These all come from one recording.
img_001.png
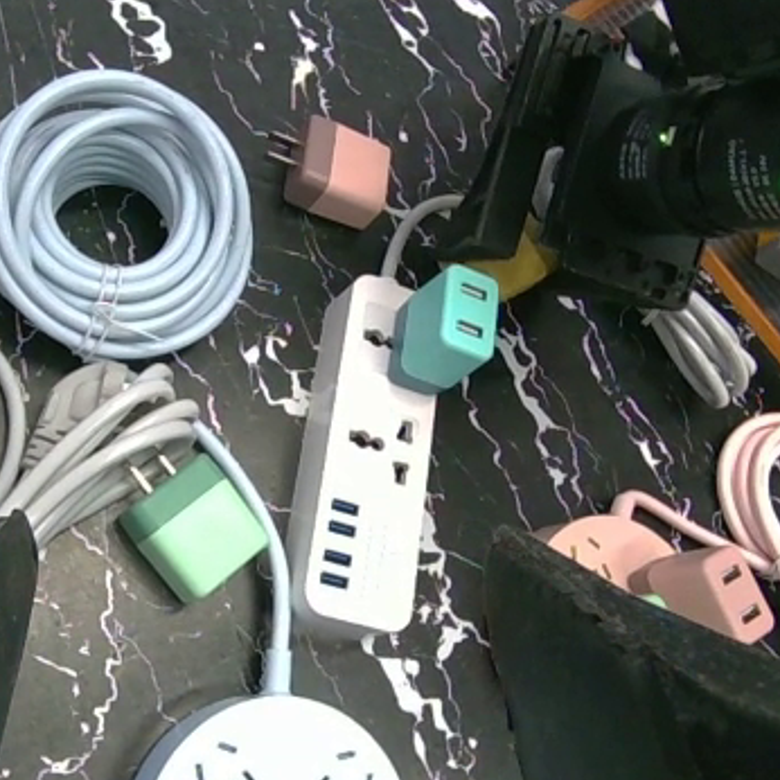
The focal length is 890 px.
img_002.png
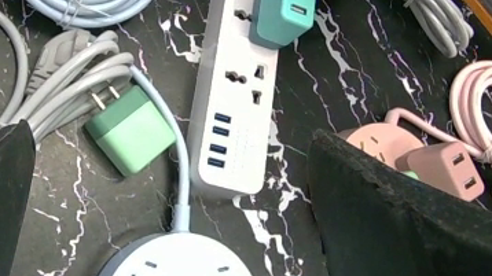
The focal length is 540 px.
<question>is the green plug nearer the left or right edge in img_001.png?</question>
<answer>left</answer>
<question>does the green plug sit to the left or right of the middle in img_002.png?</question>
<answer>left</answer>
